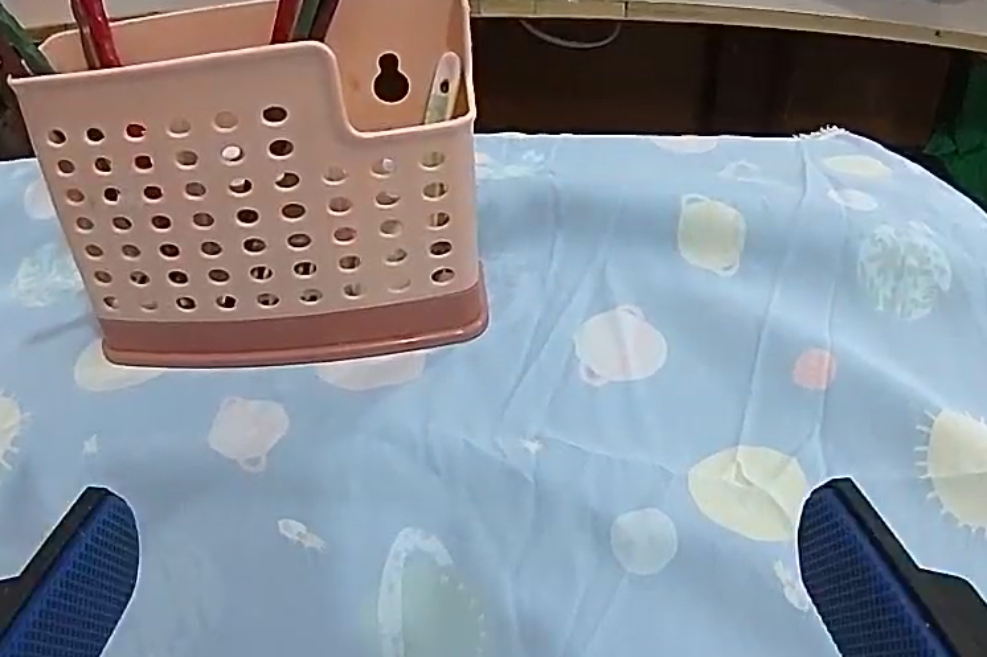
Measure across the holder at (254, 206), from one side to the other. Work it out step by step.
Real size ≈ 16.0 cm
Edge pixels: (235, 4), (274, 362)
Apparent size = √((274 - 235)² + (362 - 4)²) = 360 px
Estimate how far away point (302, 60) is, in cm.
28.2
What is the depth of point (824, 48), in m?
0.75
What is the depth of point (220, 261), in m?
0.33
